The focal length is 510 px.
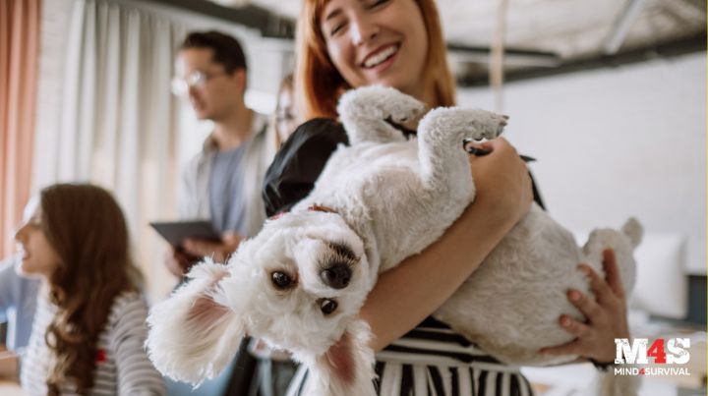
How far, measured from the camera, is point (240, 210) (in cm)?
174

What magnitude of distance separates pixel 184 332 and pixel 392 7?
54cm

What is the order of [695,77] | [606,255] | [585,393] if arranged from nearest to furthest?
[606,255] < [585,393] < [695,77]

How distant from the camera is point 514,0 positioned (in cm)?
289

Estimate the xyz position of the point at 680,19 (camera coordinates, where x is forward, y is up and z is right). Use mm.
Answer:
(2994, 1051, 1921)

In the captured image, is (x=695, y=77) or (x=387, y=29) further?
(x=695, y=77)

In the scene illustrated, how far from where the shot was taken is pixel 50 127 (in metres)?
2.63

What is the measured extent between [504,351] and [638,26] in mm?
3249

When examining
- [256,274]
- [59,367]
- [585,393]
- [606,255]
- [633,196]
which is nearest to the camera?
[256,274]

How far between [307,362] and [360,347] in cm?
5

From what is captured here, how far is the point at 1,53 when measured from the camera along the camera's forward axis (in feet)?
7.84

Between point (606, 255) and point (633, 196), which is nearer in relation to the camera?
point (606, 255)

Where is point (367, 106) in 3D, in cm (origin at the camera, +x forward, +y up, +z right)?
(61, 11, 2)

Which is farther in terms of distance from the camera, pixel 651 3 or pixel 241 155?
pixel 651 3

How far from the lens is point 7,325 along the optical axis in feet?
5.01

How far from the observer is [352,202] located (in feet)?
1.71

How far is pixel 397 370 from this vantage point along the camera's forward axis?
0.62m

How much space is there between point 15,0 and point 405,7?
2.49 meters

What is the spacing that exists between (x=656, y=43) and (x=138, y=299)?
3496 mm

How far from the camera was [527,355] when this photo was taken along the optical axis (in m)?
0.65

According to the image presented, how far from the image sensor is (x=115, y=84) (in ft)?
9.41

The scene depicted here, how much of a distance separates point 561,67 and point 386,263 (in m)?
3.77

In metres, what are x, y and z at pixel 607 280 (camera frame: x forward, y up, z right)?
(0.72, -0.12, 0.36)
